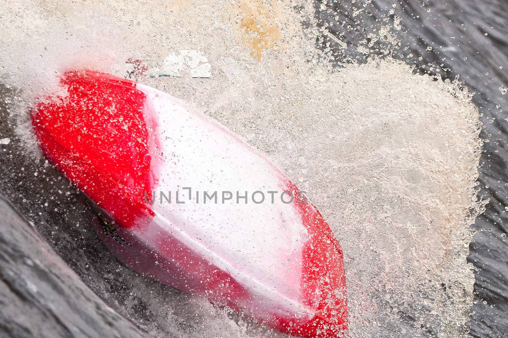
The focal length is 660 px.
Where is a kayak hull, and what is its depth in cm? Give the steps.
Position in the image: (195, 205)
Edge pixels: (50, 96), (347, 320)
Size in the image = sqrt((347 - 50)^2 + (320 - 96)^2) = 372 px
Actual size: about 175.0 cm
Depth = focal length * actual size / size in the image = 660 * 175.0 / 372 = 310.5 cm
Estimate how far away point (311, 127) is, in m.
3.681
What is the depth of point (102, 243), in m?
3.236
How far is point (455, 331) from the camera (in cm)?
372.5
